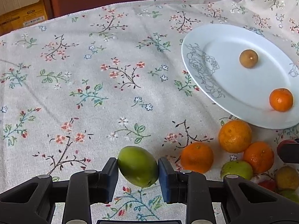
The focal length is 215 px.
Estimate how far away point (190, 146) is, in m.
0.184
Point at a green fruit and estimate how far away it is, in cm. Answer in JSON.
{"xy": [137, 166], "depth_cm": 14.0}
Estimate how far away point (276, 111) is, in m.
0.232
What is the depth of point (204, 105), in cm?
24.0
